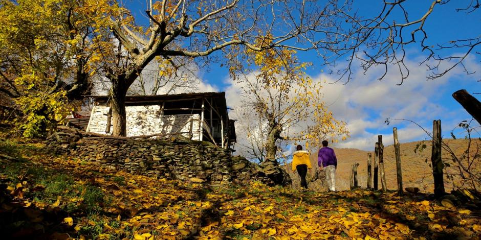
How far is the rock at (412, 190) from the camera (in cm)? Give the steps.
Edges: (404, 189), (419, 190)
True span ≈ 39.7 cm
Apparent span = √((419 − 404)² + (190 − 189)²) = 15 px
Focal length ≈ 260 px
Depth = focal length × true span / apparent span = 260 × 39.7 / 15 = 688.1 cm
